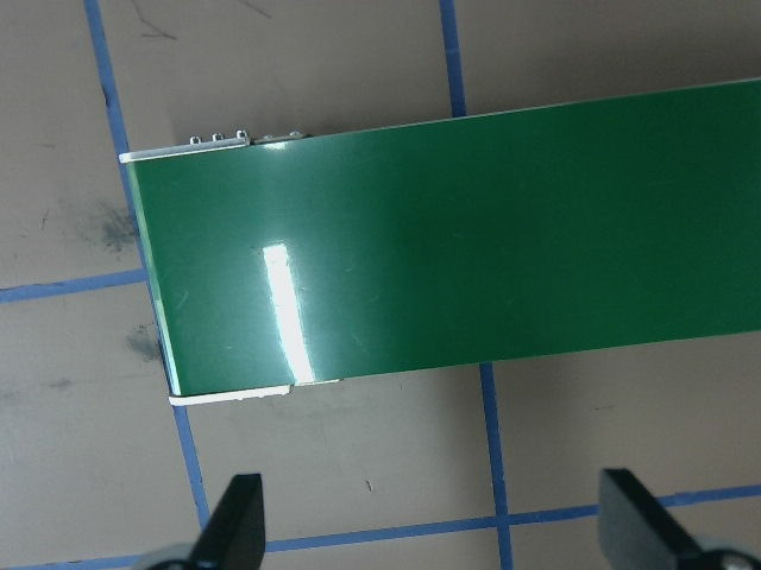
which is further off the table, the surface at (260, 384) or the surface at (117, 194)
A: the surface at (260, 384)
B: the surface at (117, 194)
A
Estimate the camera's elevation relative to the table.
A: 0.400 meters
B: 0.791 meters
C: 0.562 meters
A
